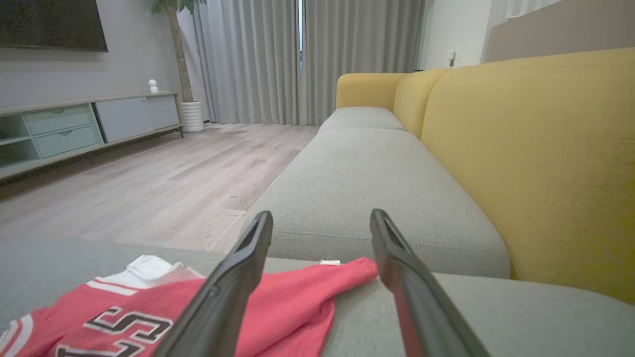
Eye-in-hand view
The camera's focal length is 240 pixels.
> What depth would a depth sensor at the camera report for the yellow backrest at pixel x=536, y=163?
45.5 cm.
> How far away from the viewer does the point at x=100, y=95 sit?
214.4 cm.
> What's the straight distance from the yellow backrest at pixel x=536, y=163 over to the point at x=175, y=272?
62.7 cm.
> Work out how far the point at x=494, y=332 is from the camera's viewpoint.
24.3 cm.
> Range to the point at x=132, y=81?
243.7 cm.
